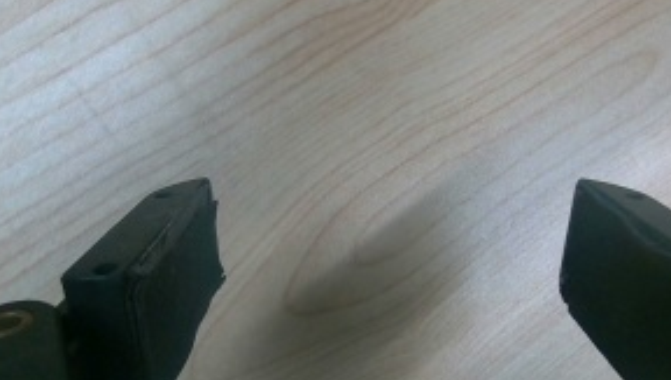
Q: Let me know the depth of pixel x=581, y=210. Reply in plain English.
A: Looks like 9.7 cm.
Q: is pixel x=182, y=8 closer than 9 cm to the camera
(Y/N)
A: N.
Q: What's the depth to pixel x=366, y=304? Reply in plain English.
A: I'd estimate 13.0 cm.
